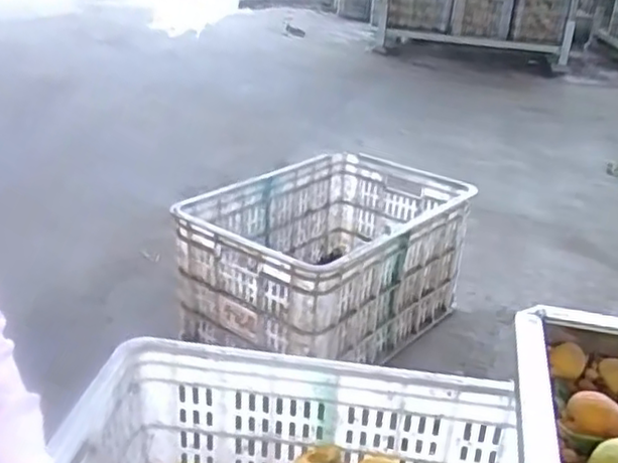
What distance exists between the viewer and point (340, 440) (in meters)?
0.857

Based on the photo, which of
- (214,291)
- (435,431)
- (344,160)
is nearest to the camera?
(435,431)

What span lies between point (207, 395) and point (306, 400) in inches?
5.02

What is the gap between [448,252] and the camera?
142.9 cm

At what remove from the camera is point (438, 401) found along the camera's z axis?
0.807m

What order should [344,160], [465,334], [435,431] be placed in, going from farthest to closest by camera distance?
[344,160]
[465,334]
[435,431]

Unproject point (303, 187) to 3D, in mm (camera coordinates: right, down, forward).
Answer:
(-11, -99, 1532)

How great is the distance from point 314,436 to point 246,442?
0.091 metres

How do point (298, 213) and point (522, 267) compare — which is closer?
point (298, 213)

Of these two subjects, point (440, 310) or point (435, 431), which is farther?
point (440, 310)

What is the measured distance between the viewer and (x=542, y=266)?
1.827 m

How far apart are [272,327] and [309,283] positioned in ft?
0.439

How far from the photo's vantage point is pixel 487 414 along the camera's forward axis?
803 mm

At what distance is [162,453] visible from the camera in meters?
0.902

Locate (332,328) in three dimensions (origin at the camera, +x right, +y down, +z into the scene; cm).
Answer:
(3.8, 16.1, 111.9)

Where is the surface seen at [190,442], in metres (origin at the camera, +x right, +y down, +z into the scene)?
(-0.157, 0.279, 0.893)

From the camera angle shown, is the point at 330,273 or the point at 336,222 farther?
the point at 336,222

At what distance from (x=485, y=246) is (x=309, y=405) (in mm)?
1106

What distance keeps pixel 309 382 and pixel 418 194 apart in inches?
30.42

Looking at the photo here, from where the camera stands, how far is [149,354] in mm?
837

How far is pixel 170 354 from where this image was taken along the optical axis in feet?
2.739

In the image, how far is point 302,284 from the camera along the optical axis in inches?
42.13

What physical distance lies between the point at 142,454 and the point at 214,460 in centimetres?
9.5
